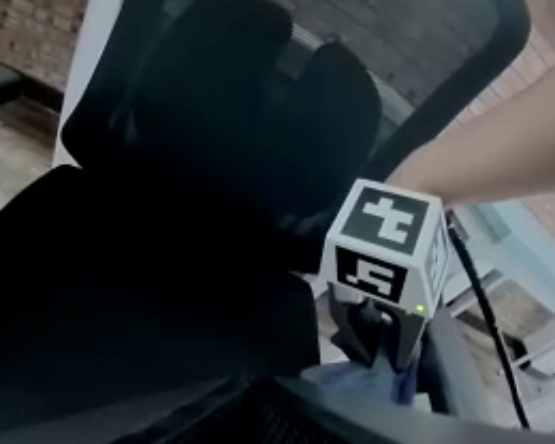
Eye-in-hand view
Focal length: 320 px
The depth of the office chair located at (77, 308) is 12.1 inches.
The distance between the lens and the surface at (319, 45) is 14.2 inches.
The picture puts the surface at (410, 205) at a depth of 8.7 inches.
